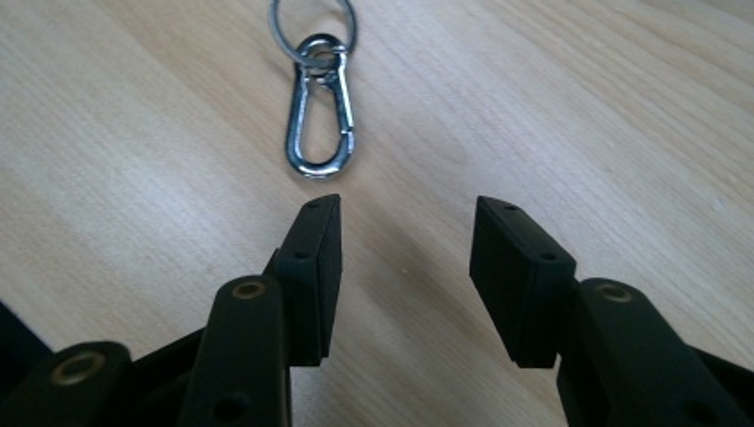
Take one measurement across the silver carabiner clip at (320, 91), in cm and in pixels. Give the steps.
Real span ≈ 5.0 cm
Edge pixels: (320, 34), (320, 178)
Span in pixels = 178 − 34 = 144 px
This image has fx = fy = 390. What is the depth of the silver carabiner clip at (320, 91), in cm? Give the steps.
Depth = focal length × real span ÷ span in pixels = 390 × 5.0 ÷ 144 = 13.5 cm
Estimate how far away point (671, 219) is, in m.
0.13
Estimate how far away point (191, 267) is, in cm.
12.6
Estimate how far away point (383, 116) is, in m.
0.13
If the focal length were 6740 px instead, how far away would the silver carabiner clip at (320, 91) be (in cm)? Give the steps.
Depth = focal length × real span ÷ span in pixels = 6740 × 5.0 ÷ 144 = 234.0 cm
